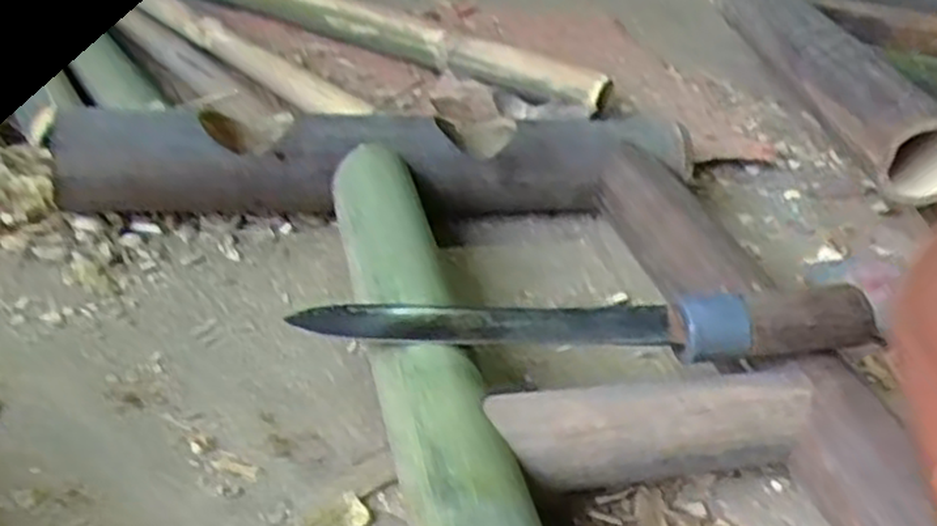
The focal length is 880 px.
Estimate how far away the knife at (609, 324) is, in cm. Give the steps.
Edges: (299, 328), (870, 302)
Real size across the line of sight ≈ 32.5 cm
Apparent size = √((870 - 299)² + (328 - 302)²) = 572 px
Distance = focal length · real size / apparent size = 880 · 32.5 / 572 = 50.0 cm
